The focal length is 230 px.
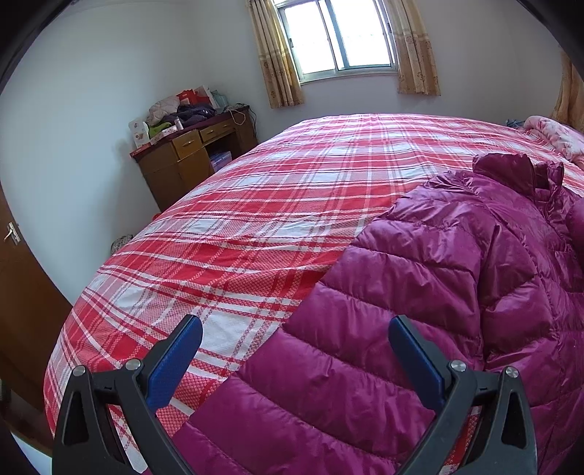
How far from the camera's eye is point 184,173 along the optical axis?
1.43 m

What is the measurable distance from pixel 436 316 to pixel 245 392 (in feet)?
0.44

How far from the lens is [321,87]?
1.66 meters

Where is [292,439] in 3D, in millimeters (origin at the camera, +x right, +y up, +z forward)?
(-1, -105, 94)

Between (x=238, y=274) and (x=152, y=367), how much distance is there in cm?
17.0

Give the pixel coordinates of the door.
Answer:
[14, 263]

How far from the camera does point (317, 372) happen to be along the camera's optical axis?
125 mm

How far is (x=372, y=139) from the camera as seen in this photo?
0.56 meters

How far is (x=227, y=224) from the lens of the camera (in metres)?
0.33

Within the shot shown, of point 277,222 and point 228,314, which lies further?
point 277,222

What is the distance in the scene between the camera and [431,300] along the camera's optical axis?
0.13 metres

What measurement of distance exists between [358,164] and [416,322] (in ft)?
1.21

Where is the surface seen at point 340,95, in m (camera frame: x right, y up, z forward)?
(0.420, 1.419, 1.649)

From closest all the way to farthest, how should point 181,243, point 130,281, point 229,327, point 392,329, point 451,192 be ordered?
point 392,329, point 229,327, point 451,192, point 130,281, point 181,243

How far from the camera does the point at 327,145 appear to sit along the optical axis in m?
0.58

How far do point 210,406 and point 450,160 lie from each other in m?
0.54

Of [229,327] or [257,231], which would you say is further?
[257,231]

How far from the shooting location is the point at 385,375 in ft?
0.37
